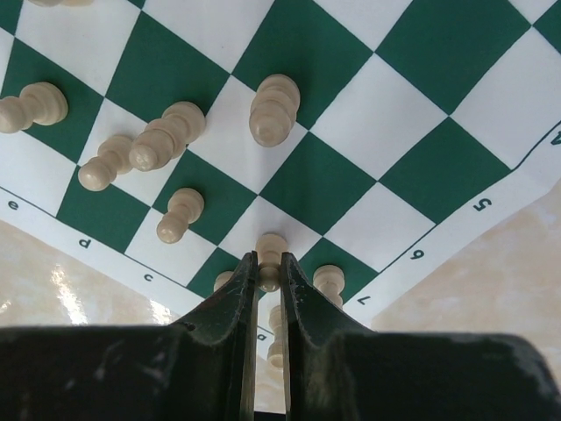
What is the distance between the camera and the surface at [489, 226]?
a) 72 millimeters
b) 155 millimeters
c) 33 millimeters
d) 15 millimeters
b)

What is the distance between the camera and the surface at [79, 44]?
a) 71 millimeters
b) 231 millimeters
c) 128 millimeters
c)

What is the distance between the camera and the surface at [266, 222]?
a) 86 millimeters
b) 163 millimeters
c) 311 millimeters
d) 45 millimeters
b)

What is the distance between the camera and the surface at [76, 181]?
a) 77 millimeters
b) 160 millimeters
b)

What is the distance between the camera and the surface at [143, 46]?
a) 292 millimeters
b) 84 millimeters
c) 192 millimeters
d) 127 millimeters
d)

